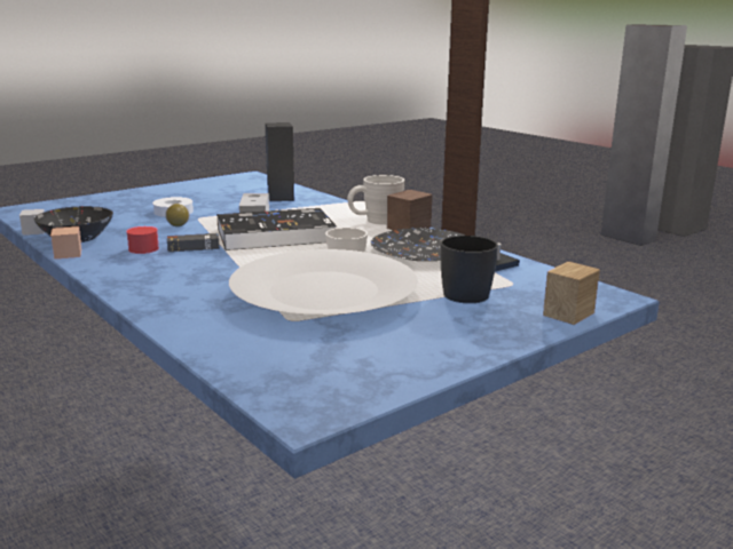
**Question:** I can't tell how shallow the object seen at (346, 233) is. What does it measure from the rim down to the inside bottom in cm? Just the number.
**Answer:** 2

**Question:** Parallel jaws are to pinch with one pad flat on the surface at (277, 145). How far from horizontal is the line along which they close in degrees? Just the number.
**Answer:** 0

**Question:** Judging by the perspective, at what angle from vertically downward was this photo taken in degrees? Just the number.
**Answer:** 70

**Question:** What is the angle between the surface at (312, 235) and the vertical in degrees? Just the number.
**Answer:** 1

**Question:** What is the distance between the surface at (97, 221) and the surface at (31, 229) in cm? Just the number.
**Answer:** 14

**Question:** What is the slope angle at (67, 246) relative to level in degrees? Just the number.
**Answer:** 90

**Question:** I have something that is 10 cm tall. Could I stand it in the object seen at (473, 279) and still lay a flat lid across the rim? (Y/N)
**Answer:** N

